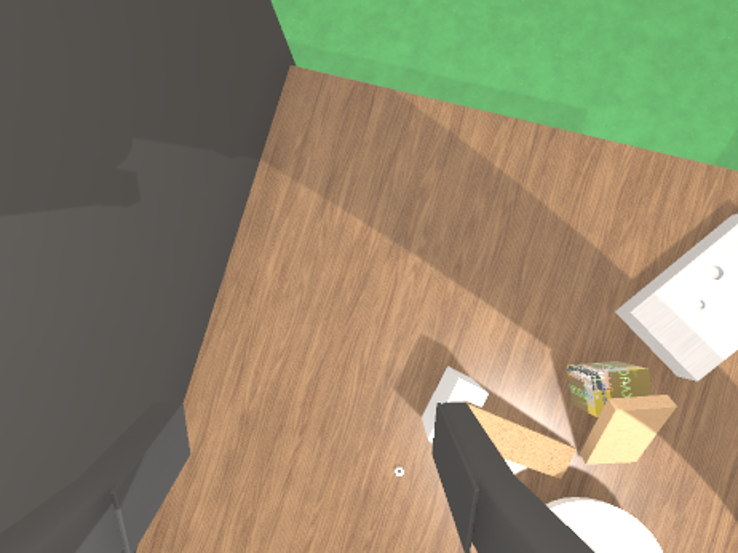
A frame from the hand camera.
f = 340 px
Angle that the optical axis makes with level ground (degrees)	84
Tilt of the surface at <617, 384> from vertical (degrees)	90
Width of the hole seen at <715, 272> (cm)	1.6
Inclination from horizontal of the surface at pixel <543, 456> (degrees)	28
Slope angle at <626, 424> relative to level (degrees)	40
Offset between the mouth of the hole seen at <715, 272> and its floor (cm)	0.5
